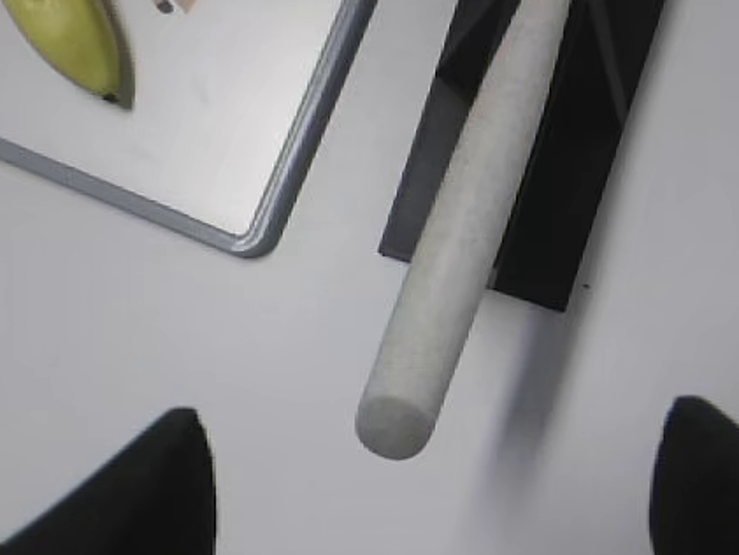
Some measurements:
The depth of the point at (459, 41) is 0.309 metres.
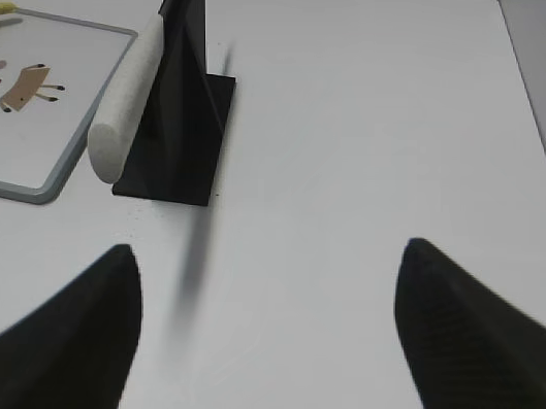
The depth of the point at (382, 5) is 0.605 metres.
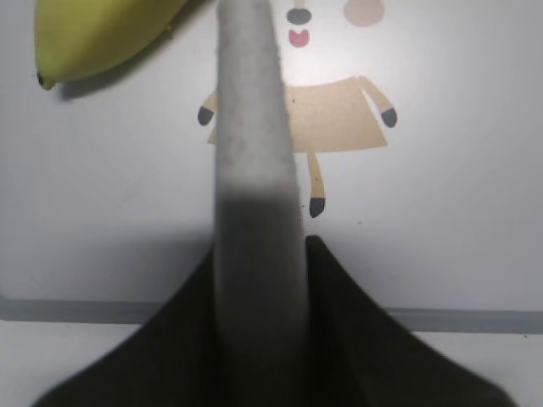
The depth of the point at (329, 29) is 0.134 metres.
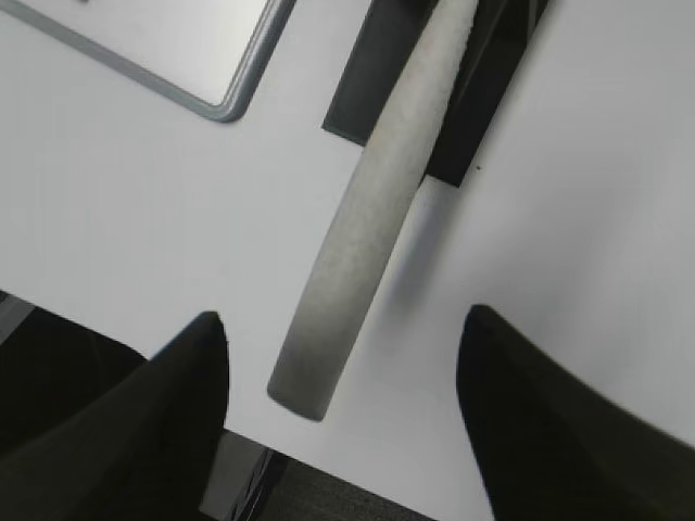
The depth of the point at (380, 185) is 0.138 metres.
